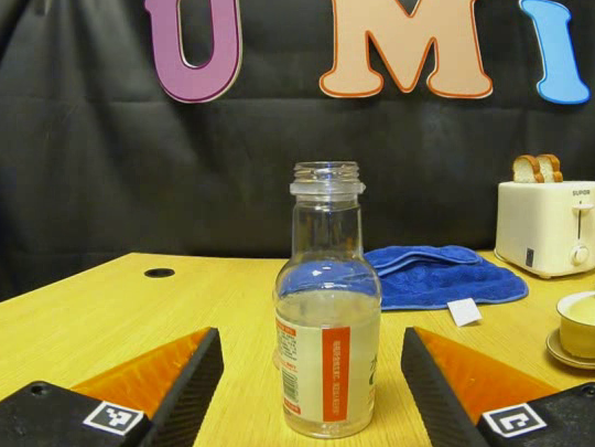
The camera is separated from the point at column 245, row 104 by 23.3 inches.
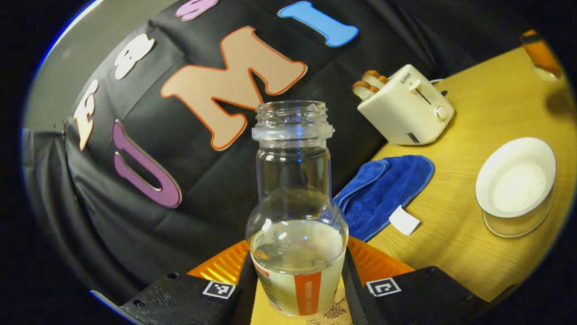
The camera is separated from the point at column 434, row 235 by 5.7 inches.
